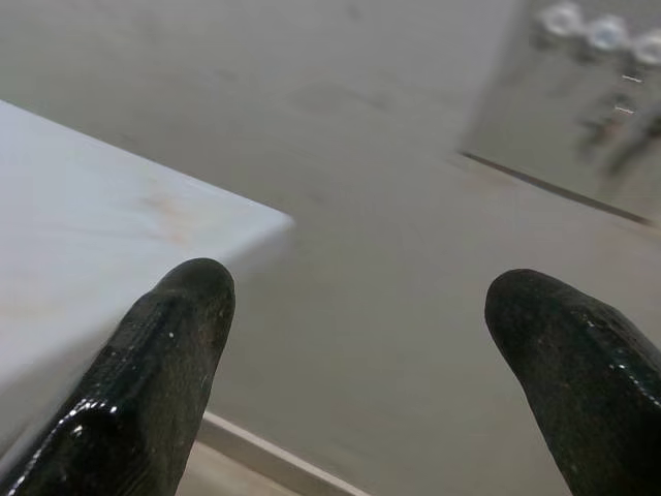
Judging by eye, the spot at (623, 426) is 6 cm from the camera.
The camera sees the spot at (168, 52) at a depth of 82 cm.
Ranking the spot at (23, 320) and the spot at (89, 73) by depth, the farther comes out as the spot at (89, 73).
The camera is separated from the spot at (524, 310) by 9 cm.
